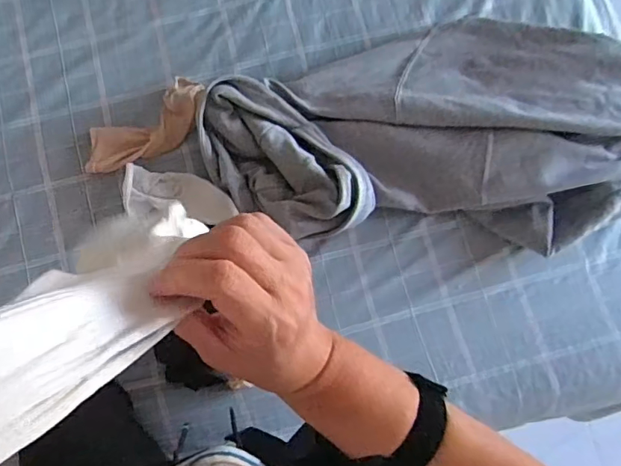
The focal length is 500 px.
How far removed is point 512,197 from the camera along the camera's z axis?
845 millimetres

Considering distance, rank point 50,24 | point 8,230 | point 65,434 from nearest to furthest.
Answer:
point 65,434 → point 8,230 → point 50,24

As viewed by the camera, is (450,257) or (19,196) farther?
(450,257)

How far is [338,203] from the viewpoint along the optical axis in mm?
754

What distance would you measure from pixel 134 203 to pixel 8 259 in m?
0.23

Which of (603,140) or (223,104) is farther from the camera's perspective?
(603,140)

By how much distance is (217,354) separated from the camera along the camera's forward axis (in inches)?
11.04

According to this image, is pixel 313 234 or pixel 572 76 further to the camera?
pixel 572 76

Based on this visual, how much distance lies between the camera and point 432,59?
0.89 m

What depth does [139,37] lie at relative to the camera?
851mm

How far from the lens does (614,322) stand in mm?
908

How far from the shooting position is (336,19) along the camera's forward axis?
3.048 ft

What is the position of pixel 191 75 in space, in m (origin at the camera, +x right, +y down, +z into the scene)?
(-0.213, -0.277, 0.858)

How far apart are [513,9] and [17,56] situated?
35.27 inches

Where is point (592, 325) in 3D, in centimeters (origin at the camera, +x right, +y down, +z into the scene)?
(43.8, 14.7, 90.0)

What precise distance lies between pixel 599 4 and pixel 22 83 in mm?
1052

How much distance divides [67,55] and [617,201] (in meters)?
0.93

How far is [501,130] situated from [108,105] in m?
0.64

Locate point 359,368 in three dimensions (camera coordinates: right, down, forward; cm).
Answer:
(2.7, 8.4, 32.4)

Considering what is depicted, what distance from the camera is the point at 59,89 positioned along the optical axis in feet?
2.65

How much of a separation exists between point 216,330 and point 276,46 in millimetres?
726

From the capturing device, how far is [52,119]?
792 millimetres

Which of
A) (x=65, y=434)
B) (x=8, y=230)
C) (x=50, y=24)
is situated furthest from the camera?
(x=50, y=24)
